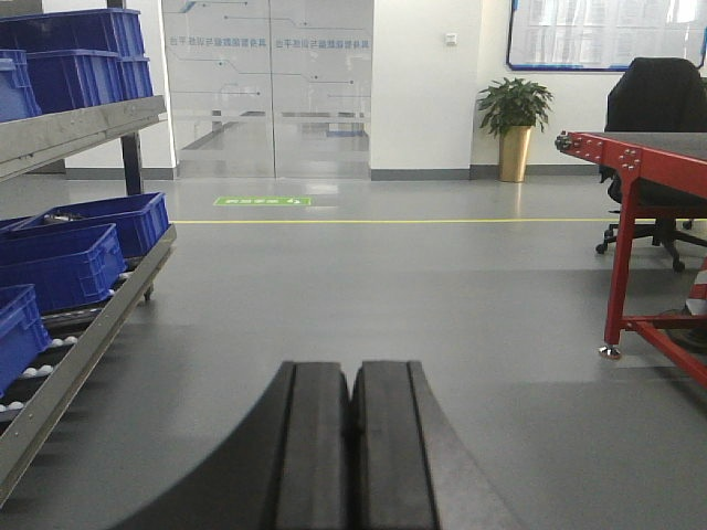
Is the black office chair at (657, 110) set back farther from the camera than the surface at (618, 134)? Write 1 for yes and 0 for no.
=> 1
I'd like the distance from the camera to the surface at (343, 486).
=> 0.08 m.
Give the depth of the surface at (145, 351) relative to the camera.
=> 2.00 m.
what depth is the surface at (660, 309) at
=> 2.37 m.
The surface at (326, 284): how much farther than the surface at (542, 424)?
=> 1.03 m.
Report the depth value at the surface at (22, 282).
=> 1.51 m.
